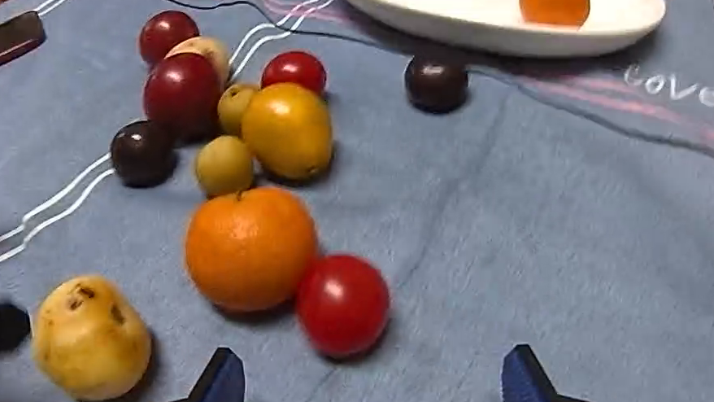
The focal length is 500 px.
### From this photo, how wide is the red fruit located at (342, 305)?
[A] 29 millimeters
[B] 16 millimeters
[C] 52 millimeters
[A]

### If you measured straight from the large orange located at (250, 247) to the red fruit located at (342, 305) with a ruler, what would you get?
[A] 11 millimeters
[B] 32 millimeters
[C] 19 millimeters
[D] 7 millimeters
[B]

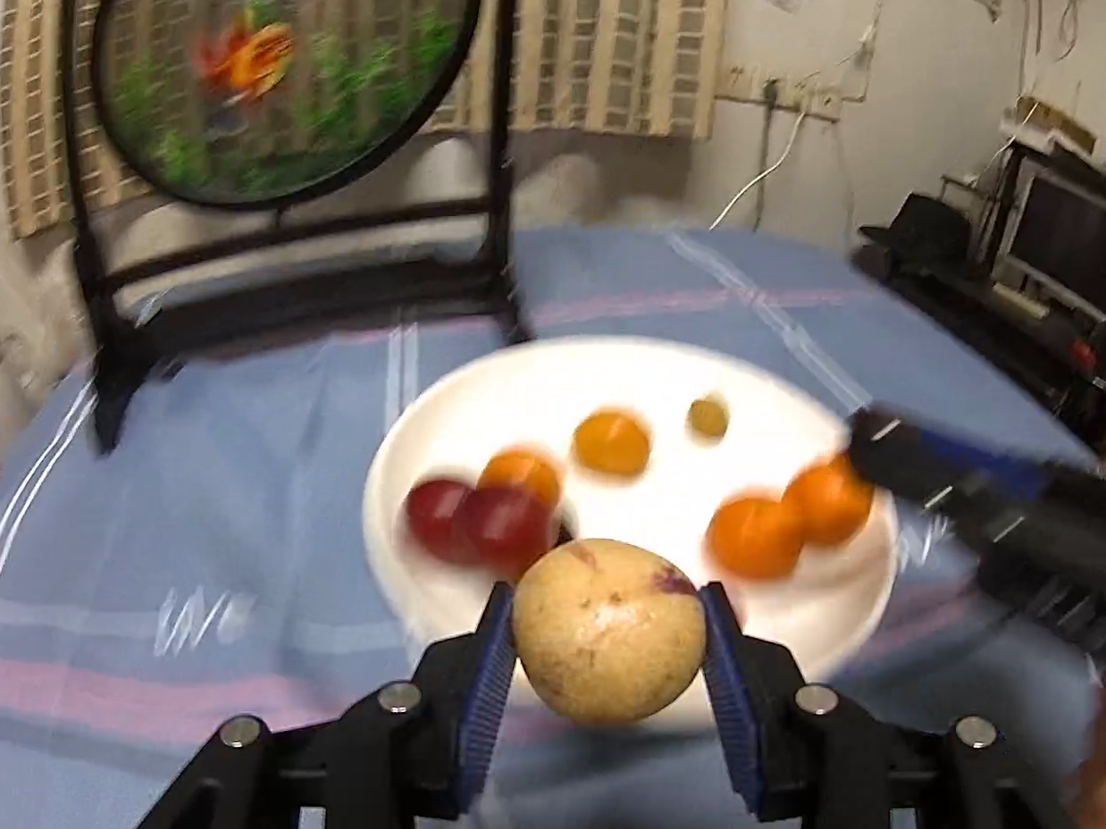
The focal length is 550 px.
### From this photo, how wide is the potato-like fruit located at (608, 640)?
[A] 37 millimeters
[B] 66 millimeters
[A]

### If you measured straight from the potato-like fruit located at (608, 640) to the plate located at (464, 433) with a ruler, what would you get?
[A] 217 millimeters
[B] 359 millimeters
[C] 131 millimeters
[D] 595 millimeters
[A]

